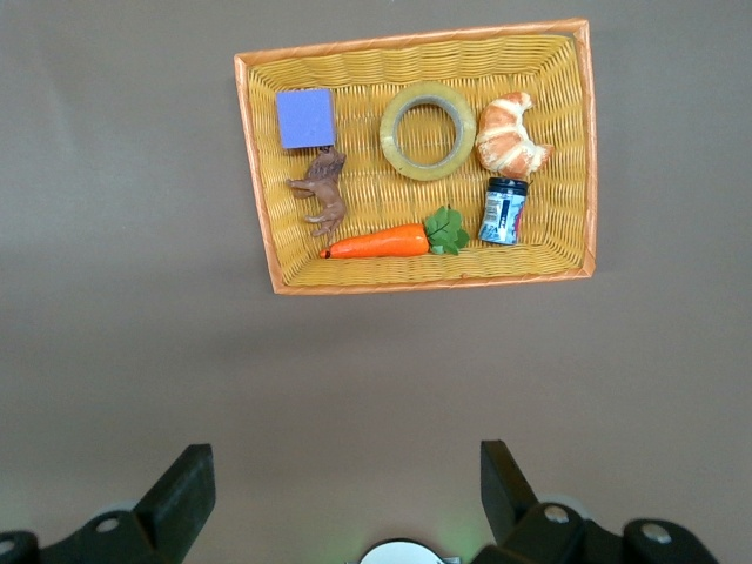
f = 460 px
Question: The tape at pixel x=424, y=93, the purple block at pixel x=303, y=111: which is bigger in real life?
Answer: tape

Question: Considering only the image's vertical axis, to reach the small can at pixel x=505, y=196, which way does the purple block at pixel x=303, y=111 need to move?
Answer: down

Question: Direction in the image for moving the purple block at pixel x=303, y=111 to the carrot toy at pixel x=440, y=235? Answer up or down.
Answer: down

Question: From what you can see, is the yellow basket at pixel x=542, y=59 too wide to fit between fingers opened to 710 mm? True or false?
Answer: false

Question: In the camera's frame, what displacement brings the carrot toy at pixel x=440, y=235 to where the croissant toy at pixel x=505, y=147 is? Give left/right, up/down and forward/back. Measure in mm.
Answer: right 71; up 98; back 44

